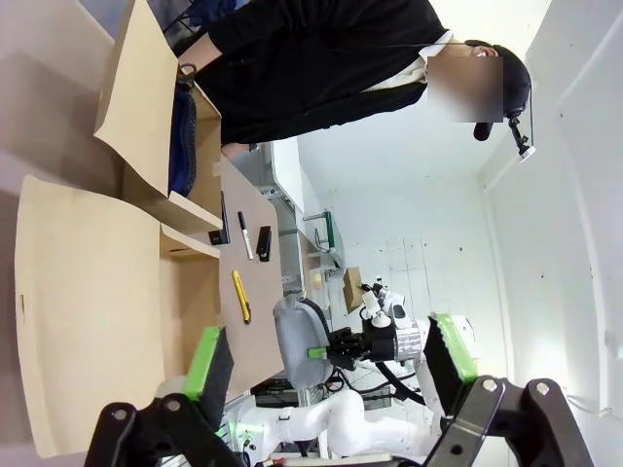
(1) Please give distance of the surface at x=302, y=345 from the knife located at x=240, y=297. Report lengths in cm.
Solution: Roughly 24 cm.
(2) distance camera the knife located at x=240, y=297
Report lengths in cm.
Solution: Roughly 87 cm.
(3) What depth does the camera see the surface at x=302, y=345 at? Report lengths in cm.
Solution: Roughly 71 cm.
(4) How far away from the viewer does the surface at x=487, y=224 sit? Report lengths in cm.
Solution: Roughly 326 cm.
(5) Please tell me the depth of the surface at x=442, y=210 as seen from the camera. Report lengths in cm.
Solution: Roughly 338 cm.
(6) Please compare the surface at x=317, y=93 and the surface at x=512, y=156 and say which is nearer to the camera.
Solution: The surface at x=317, y=93.
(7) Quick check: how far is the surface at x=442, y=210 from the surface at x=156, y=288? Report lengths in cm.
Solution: Roughly 337 cm.
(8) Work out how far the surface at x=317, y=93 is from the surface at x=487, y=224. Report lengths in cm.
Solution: Roughly 303 cm.
